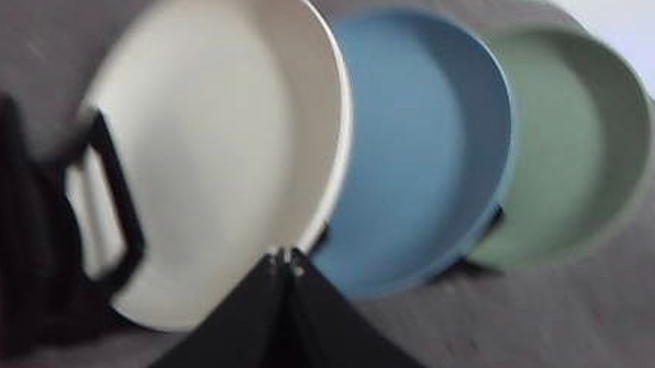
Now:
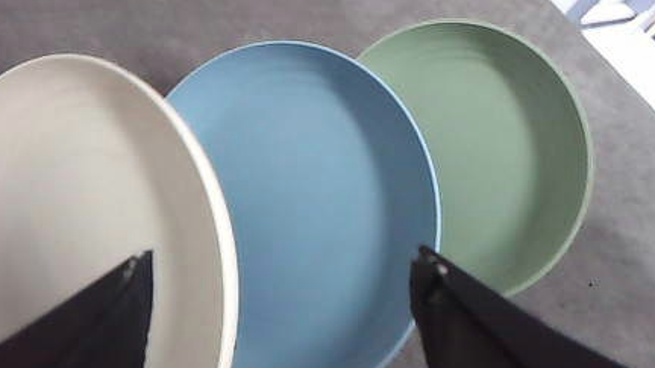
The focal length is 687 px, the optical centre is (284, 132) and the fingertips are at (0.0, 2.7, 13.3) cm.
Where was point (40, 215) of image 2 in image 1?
[190, 107]
